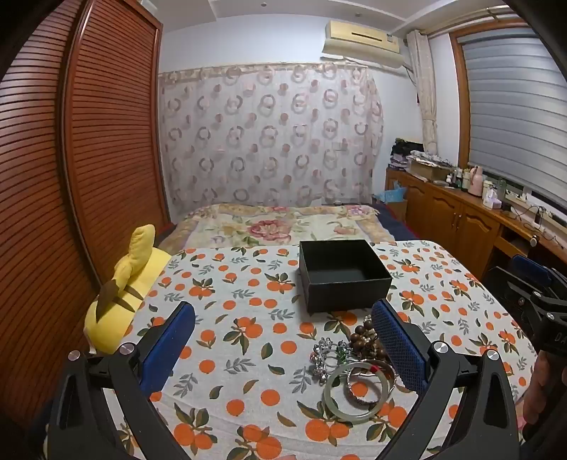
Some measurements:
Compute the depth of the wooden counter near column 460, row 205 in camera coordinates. About 117.7 centimeters.
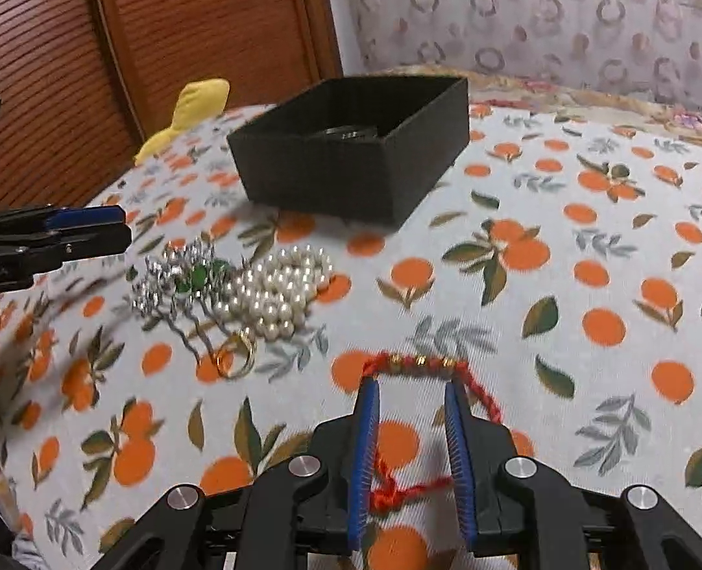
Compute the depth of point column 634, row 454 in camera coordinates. About 10.7 centimeters.
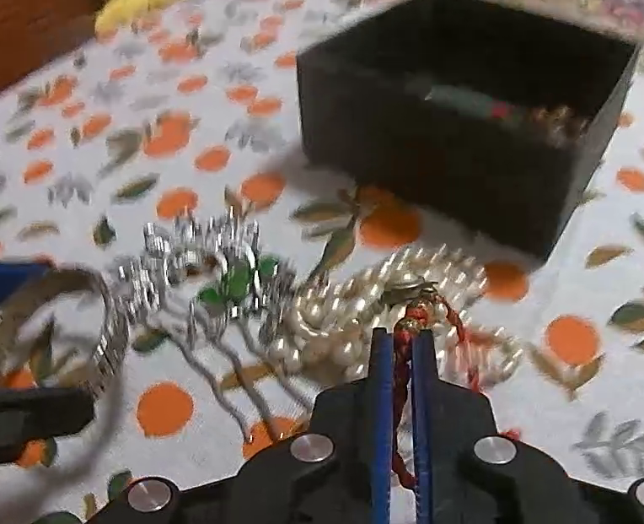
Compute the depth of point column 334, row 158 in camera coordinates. About 24.1 centimeters.
